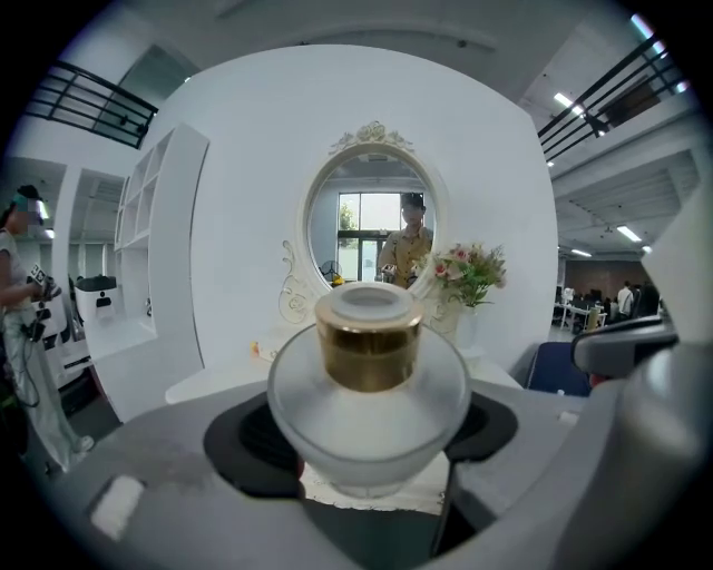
Q: How far is the spot at (507, 228) from where the picture was taken? I need it in inches.
A: 19.4 inches
Q: Can you tell me which is farther away, the spot at (449, 284) or the spot at (389, 160)?
A: the spot at (389, 160)
Q: Please tell me the depth of the spot at (400, 133) as seen from the camera. I need it in inches.
A: 19.3 inches
Q: How far apart are the spot at (222, 302) and the spot at (400, 133) in real space, point to point? I need it in inches.
A: 41.1 inches
Q: What distance separates the spot at (250, 239) from the camera? I need it in inches.
A: 23.7 inches
